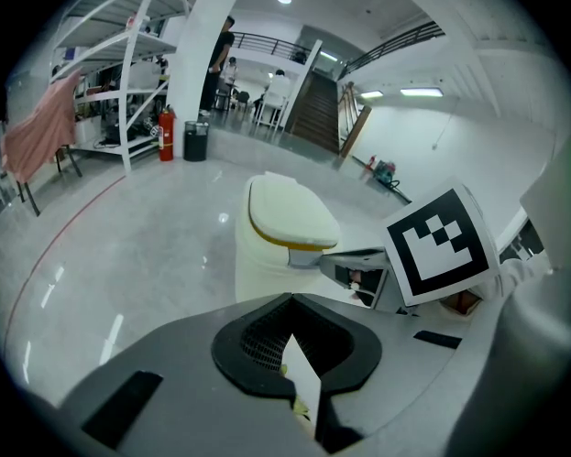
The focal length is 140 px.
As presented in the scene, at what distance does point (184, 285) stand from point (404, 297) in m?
0.590

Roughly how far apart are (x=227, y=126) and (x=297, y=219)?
1.595 metres

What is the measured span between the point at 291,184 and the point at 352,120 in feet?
12.703

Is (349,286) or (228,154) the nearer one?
(349,286)

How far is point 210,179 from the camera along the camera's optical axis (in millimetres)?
934

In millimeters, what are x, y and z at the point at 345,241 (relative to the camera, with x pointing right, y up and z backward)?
(441, -96, -975)

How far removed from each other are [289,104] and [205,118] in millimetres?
1676

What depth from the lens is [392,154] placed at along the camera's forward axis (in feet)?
8.941

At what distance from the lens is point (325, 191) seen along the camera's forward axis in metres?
1.475

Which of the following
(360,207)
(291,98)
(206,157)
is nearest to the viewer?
(206,157)

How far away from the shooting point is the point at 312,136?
265.9 centimetres

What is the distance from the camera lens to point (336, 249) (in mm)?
257

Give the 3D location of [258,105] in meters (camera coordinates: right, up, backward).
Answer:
(-0.487, 2.210, -1.984)

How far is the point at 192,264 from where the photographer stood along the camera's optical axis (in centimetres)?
48.6

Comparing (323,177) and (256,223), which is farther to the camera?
(323,177)

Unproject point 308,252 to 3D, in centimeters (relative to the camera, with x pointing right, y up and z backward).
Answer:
(3.6, -3.8, -21.7)

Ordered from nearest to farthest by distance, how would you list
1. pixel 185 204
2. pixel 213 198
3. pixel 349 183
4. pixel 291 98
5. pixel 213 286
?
pixel 213 286 → pixel 185 204 → pixel 213 198 → pixel 349 183 → pixel 291 98

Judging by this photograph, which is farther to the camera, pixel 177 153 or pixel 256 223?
pixel 177 153

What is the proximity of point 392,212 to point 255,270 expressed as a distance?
2.147m

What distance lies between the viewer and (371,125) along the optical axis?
355.2 centimetres

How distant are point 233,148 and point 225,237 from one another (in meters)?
0.974

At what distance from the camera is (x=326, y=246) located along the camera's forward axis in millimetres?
242

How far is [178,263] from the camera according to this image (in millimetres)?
464
